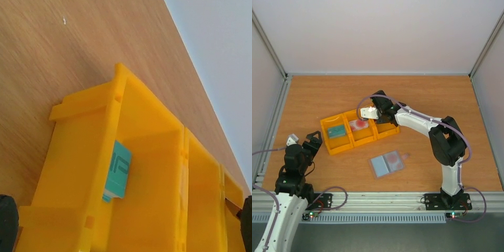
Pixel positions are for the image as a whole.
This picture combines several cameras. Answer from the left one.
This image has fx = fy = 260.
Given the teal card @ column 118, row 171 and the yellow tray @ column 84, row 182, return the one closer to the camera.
That would be the yellow tray.
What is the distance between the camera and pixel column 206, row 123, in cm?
59 cm or so.
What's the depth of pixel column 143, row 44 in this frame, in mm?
The camera is 409 mm from pixel column 143, row 44.
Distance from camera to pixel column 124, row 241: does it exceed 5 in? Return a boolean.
True
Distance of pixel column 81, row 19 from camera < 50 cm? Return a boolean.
True
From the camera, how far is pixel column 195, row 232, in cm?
That's 33 cm.
